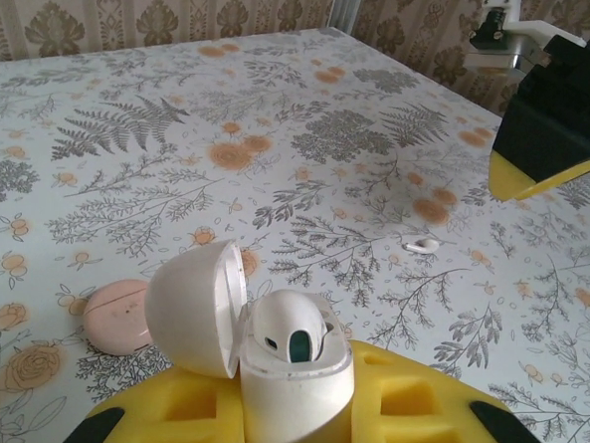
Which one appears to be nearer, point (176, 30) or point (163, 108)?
point (163, 108)

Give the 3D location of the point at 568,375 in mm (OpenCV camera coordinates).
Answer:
(211, 119, 300)

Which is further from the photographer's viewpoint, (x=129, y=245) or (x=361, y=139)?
(x=361, y=139)

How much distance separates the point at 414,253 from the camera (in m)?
0.361

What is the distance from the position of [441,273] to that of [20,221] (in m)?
0.349

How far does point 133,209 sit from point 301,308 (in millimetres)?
290

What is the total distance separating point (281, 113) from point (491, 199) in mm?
275

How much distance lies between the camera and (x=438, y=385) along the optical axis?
6.7 centimetres

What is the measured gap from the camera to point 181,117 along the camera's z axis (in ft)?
1.436

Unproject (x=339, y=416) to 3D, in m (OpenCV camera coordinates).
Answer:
(0.007, 0.031, 0.062)

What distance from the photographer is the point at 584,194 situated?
51.8cm

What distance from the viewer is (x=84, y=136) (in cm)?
37.6

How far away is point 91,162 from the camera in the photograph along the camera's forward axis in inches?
13.87

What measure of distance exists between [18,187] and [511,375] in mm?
414

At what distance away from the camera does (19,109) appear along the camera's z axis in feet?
1.265

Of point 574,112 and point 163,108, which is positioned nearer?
point 574,112

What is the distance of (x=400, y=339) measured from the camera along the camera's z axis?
290mm

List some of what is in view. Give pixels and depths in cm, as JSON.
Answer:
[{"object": "salmon-pink round disc", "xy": [115, 317], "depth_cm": 23.0}, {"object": "white charging case", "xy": [291, 378], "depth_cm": 6.0}, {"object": "wireless bluetooth earbuds", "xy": [291, 329], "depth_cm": 6.4}]
